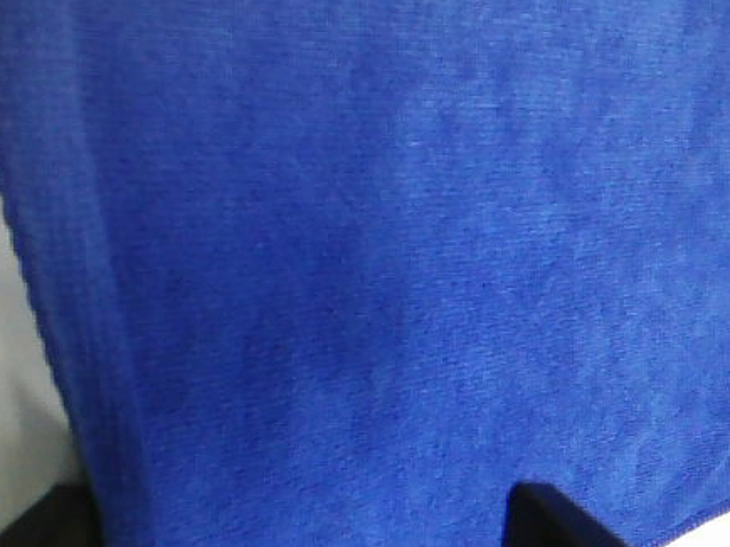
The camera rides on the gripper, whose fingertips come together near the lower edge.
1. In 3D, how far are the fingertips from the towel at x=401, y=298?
It's 5.0 centimeters.
